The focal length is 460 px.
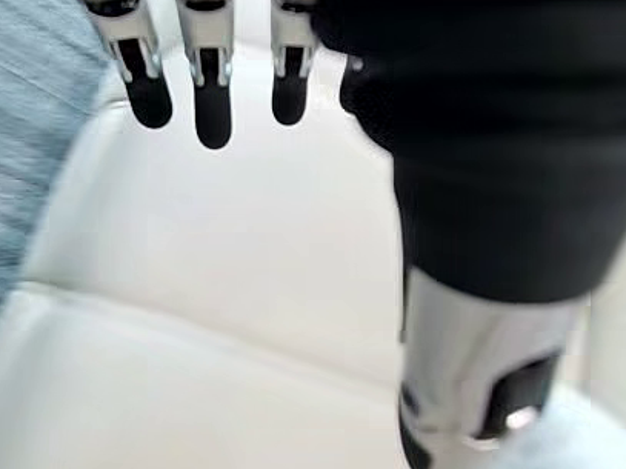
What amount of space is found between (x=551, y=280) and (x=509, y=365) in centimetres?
1.6

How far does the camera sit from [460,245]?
0.219ft

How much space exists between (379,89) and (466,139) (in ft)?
0.049

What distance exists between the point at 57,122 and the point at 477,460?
597mm

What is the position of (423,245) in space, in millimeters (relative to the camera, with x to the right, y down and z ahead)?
(16, 1, 71)

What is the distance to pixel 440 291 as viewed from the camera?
7.1 cm

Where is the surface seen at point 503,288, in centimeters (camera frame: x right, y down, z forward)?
(2.5, 0.7, 6.7)

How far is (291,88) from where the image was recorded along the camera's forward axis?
166mm

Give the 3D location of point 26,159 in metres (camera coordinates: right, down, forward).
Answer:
(-0.340, -0.090, 0.518)

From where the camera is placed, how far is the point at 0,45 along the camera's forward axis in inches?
19.79

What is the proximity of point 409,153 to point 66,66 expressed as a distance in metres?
0.617

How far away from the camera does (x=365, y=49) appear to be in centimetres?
6.5

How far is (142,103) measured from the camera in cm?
15.7

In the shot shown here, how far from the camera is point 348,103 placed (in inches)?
3.04

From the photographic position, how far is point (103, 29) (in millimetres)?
125

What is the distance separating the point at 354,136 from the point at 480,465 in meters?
0.219

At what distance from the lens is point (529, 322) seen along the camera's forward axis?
0.069 metres

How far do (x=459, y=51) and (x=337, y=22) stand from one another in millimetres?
19
